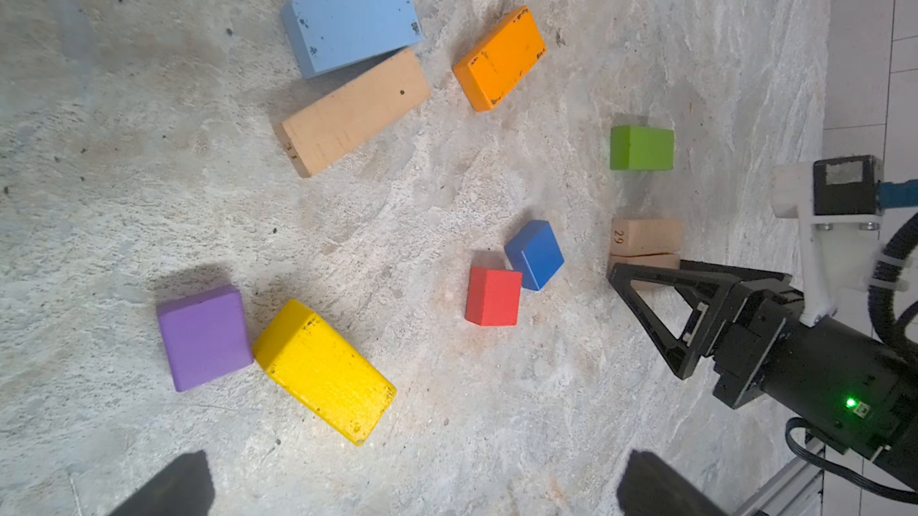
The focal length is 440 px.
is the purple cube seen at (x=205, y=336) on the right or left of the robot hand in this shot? Left.
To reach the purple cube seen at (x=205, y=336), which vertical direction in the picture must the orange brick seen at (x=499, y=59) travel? Down.
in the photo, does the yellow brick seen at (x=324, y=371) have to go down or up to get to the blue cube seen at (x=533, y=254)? Up.
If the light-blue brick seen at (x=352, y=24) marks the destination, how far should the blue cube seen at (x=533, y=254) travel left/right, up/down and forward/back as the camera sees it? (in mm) 100 mm to the left, then 101 mm up, then 71 mm back.
